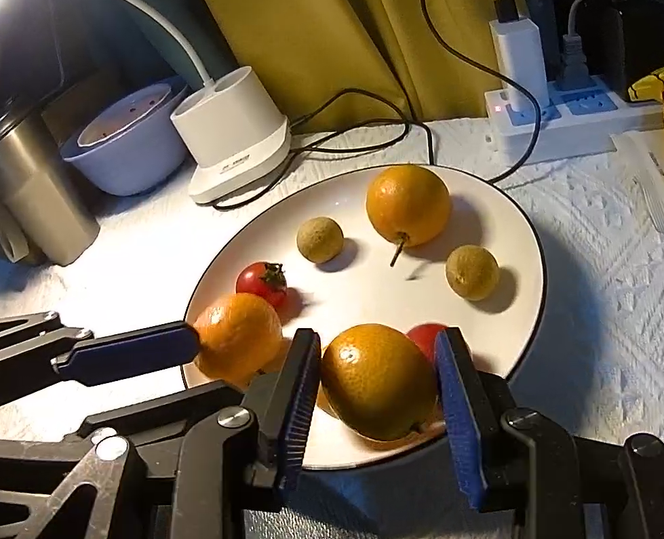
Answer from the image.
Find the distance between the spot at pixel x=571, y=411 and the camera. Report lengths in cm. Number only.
13.6
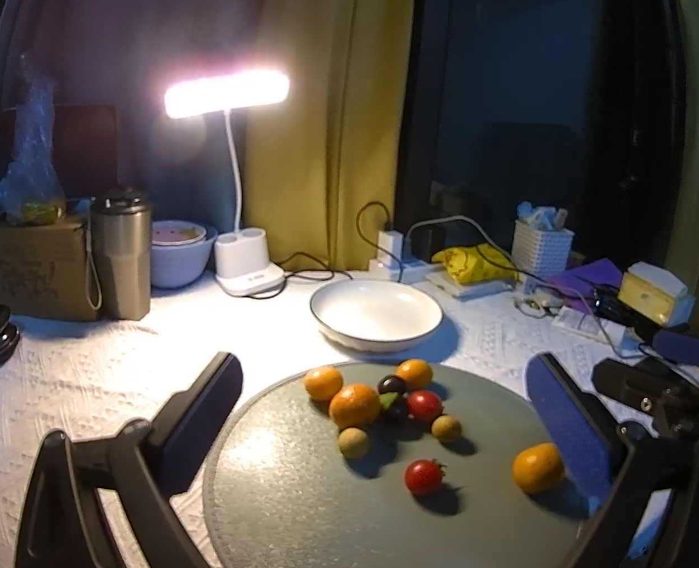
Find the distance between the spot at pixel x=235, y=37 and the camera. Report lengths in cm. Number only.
43.3
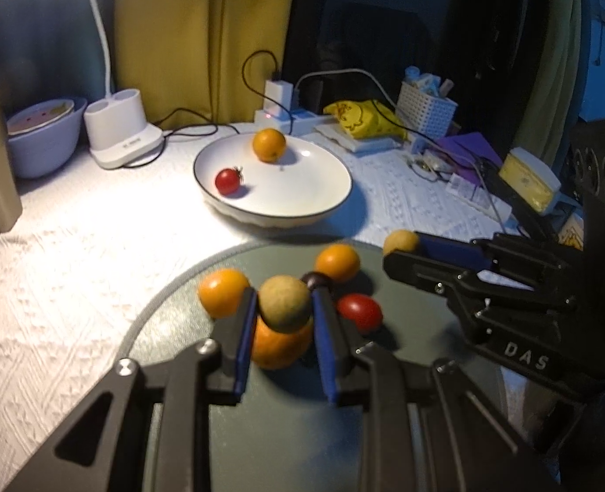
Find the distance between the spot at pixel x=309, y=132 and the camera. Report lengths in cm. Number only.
43.8
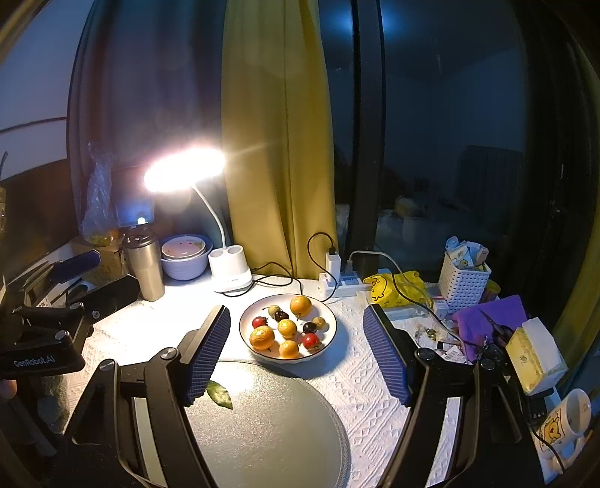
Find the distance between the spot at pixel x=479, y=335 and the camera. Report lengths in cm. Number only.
30.8
